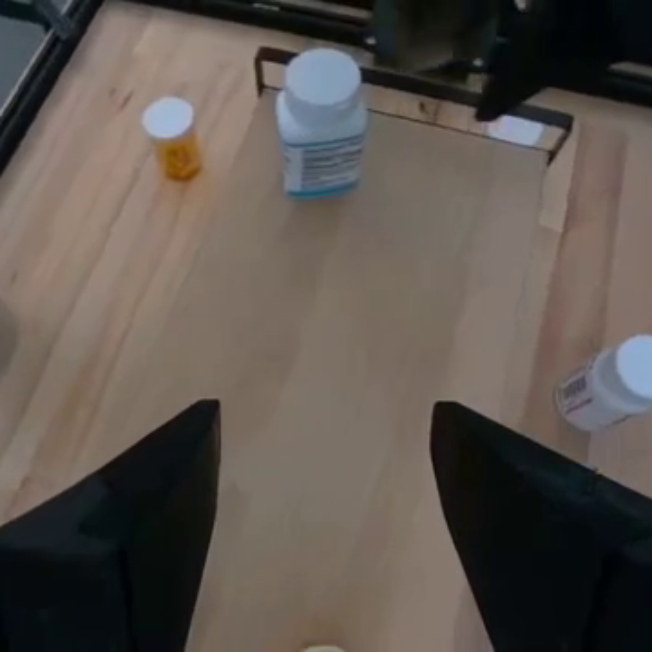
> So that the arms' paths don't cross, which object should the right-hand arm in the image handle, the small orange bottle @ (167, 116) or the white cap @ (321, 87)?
The white cap.
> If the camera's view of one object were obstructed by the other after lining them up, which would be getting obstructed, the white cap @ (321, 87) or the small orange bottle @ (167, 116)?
The small orange bottle.
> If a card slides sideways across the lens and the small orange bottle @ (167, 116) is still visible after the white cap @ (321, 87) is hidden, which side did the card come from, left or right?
Right.
